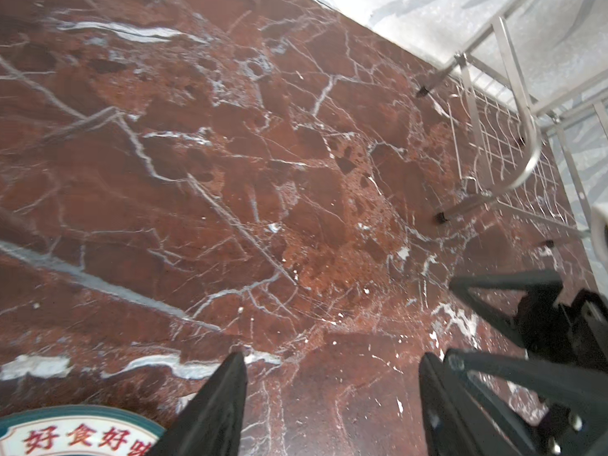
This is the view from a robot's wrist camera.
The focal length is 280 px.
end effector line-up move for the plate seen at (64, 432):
left: 6.2 inches, down: 3.7 inches
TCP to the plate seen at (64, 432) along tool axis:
1.1 inches
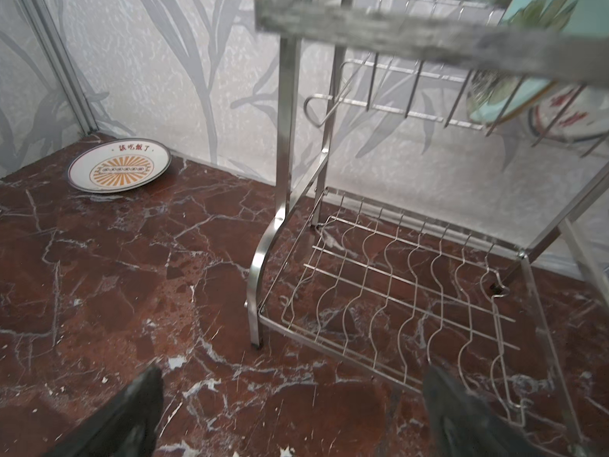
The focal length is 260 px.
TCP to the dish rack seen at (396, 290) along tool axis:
10.5 inches
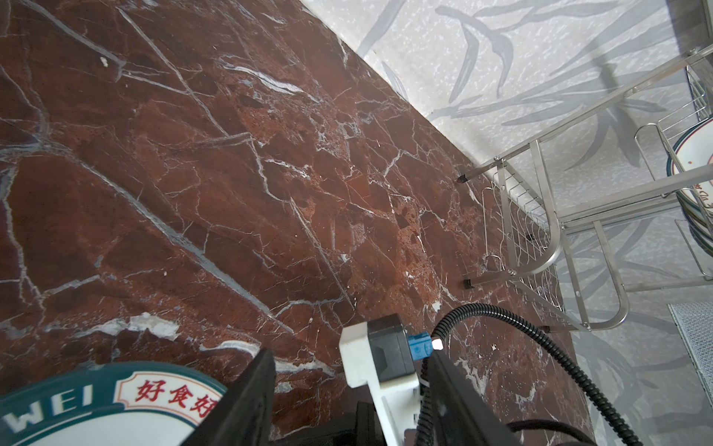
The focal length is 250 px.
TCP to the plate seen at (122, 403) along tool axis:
1.1 inches
